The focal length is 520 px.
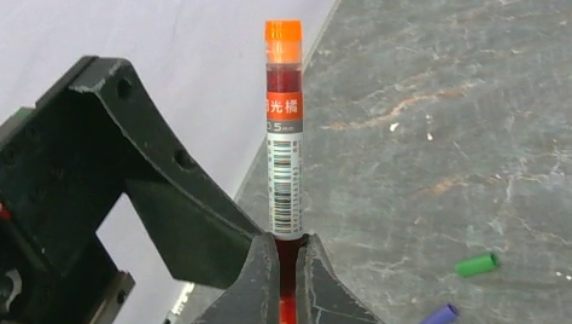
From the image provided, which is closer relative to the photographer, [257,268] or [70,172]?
[257,268]

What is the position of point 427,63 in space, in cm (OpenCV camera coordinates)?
(14.7, -10.1, 54.0)

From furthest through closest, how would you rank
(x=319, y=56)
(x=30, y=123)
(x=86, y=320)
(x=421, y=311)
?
(x=319, y=56), (x=421, y=311), (x=86, y=320), (x=30, y=123)

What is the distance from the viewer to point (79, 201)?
6.87 inches

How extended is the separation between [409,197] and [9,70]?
1.395ft

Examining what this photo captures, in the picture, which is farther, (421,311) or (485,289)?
(421,311)

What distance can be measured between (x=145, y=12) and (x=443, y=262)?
17.33 inches

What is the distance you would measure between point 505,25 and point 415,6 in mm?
125

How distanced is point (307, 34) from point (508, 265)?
1.433 ft

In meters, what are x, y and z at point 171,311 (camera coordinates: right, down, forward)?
(-0.153, 0.201, 0.695)

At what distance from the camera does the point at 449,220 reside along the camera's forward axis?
441mm

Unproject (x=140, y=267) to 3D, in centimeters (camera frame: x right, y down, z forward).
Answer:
(-18.7, 13.6, 67.0)

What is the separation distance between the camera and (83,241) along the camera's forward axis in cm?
17.7

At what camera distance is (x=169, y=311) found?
0.700 m

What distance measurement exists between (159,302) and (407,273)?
37.6cm

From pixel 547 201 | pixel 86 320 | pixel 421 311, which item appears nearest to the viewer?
pixel 86 320

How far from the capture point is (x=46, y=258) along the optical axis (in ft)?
0.534

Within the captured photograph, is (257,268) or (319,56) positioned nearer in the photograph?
(257,268)

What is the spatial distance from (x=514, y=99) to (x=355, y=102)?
18.4cm

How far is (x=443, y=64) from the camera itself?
527mm

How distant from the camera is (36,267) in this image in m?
0.168

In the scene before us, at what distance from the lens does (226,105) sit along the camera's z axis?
716 mm

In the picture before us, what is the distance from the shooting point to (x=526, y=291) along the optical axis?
1.214 ft
